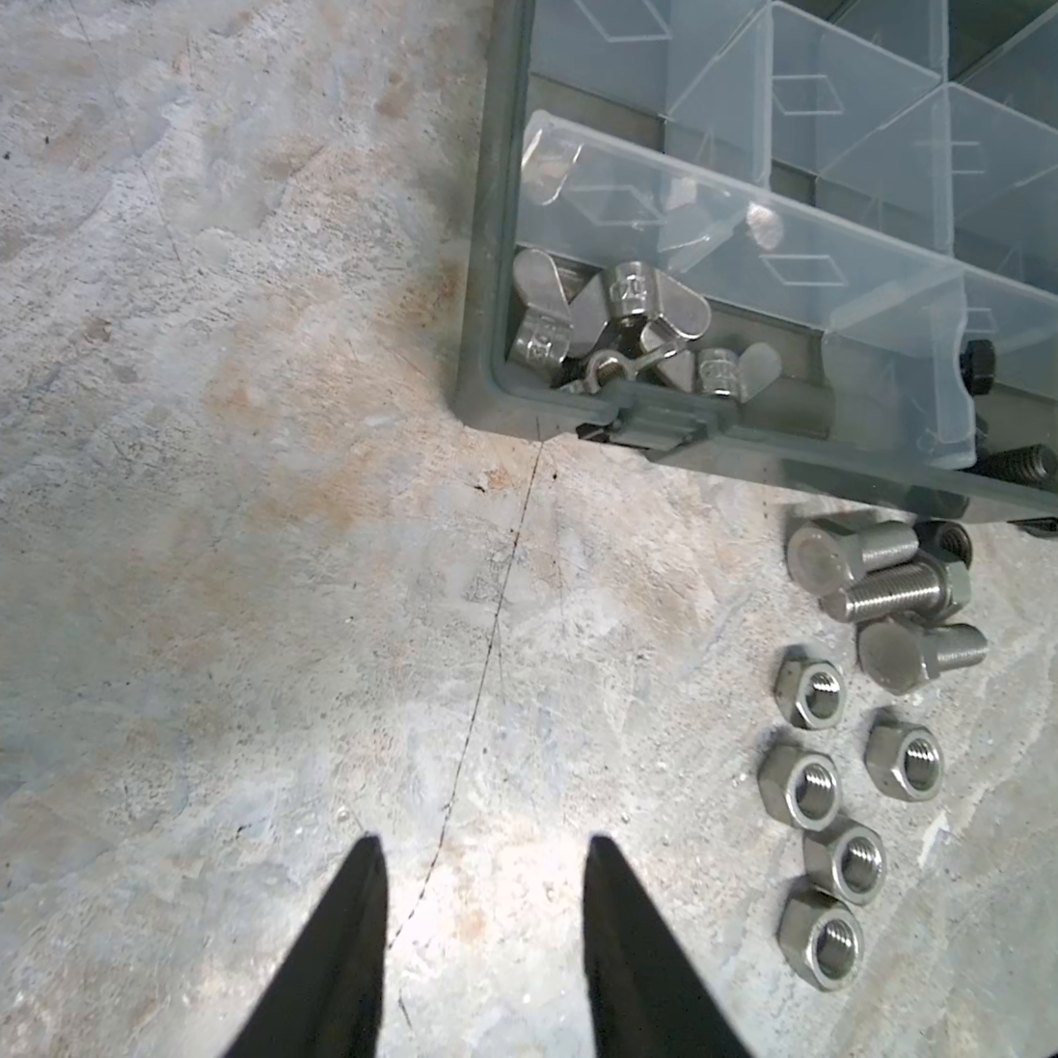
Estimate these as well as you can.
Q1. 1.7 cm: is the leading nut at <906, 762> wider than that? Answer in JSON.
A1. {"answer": true}

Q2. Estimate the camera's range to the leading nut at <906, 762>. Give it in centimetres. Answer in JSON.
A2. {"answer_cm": 24.0}

